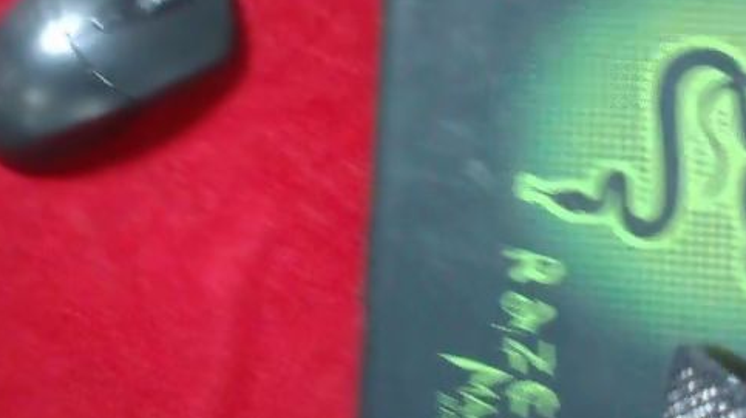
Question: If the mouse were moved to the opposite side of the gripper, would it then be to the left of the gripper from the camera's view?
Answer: No

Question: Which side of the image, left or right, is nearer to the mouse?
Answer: Left

